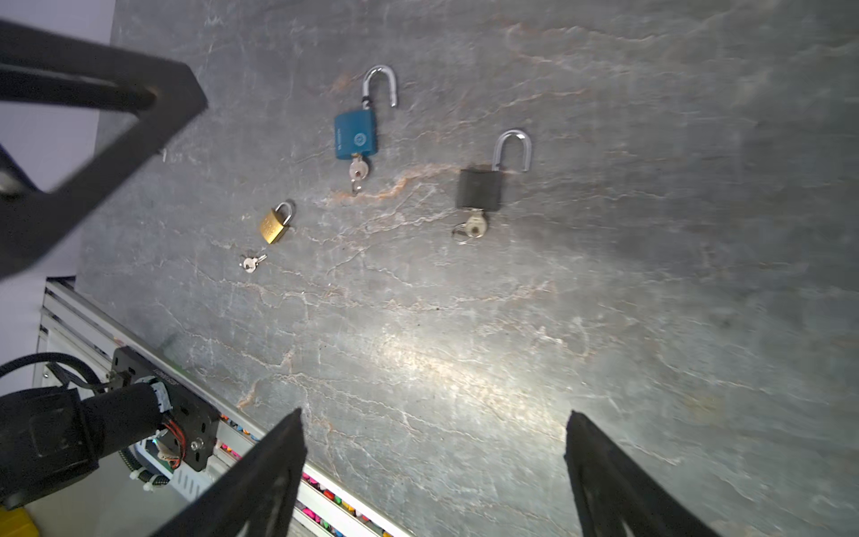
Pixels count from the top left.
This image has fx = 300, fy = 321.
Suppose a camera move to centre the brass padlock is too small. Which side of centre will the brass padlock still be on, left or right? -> left
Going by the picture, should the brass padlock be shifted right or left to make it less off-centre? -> right
